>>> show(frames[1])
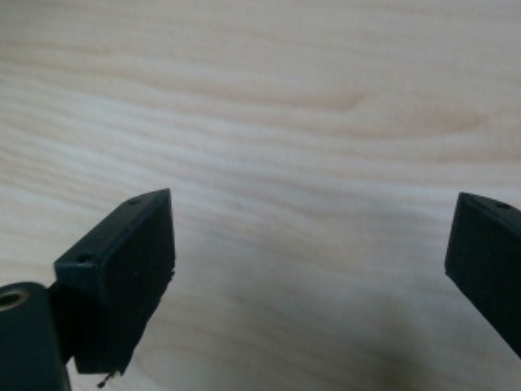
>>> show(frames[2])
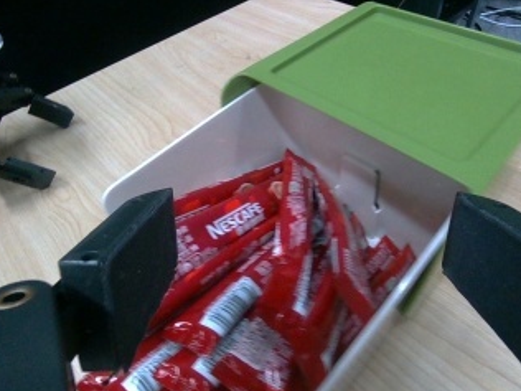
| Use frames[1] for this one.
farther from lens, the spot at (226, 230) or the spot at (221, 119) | the spot at (221, 119) |
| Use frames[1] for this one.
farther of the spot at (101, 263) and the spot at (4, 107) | the spot at (4, 107) |
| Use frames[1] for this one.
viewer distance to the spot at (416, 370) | 11.1 cm |
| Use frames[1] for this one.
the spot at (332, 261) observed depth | 13.0 cm |
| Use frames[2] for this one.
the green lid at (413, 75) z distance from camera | 19.5 cm |
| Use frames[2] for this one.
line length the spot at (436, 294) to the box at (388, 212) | 6.7 cm |
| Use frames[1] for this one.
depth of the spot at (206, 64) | 18.1 cm |
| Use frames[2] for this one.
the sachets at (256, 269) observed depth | 18.2 cm |
